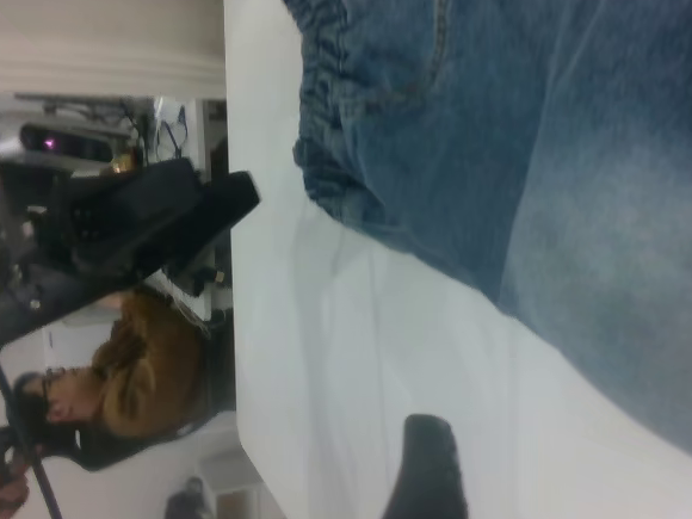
Which one is less deep in the scene, the point at 440,326 or the point at 149,495?
A) the point at 149,495 B) the point at 440,326
B
Which one is less deep in the scene, the point at 148,66 or the point at 487,348?
A) the point at 148,66 B) the point at 487,348
B
Which one is less deep in the scene, the point at 109,92 or the point at 205,118?
A) the point at 109,92 B) the point at 205,118
A
The point at 148,66 from the point at 109,92, distance?
A) 6.9 cm B) 21.4 cm C) 3.9 cm D) 12.1 cm
A
Let me know the depth of the point at 575,463.
A) 31.8 cm B) 3.4 cm C) 15.1 cm D) 7.2 cm
A
how far away is the point at 205,118 from the point at 440,326
A) 40.1 cm B) 130.1 cm C) 72.2 cm D) 234.5 cm
B
Work out how far the point at 575,463 is from the point at 149,495.
A) 213.6 cm B) 440.6 cm C) 306.8 cm
C
